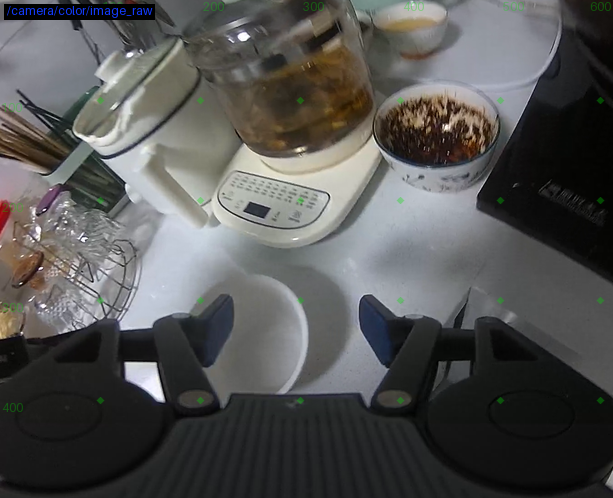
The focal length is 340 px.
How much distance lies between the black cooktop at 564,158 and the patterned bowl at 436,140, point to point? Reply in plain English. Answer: My estimate is 14.5 cm.
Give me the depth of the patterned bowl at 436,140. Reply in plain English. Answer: It's about 33.0 cm away.
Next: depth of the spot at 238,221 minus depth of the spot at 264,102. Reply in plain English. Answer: The spot at 238,221 is farther by 7.1 cm.
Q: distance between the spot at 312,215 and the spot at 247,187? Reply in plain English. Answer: Roughly 9.4 cm in a straight line.
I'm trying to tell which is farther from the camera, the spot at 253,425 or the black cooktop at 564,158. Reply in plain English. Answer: The black cooktop at 564,158 is the farther one.
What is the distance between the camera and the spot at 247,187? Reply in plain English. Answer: About 36.4 cm from the camera.
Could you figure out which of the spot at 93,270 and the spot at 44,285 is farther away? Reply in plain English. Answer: It's the spot at 93,270.
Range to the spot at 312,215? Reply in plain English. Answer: 31.2 cm.
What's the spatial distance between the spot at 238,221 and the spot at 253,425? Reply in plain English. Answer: It comes to 30.4 cm.
